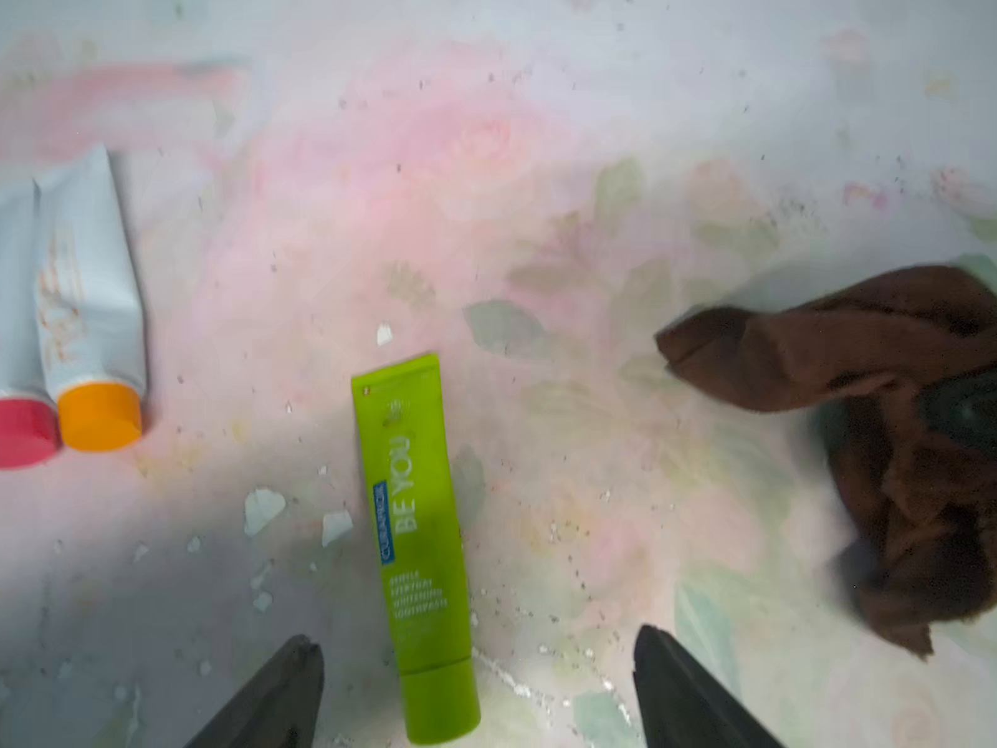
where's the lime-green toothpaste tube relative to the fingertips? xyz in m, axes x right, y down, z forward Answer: (-0.039, -0.051, 0.102)
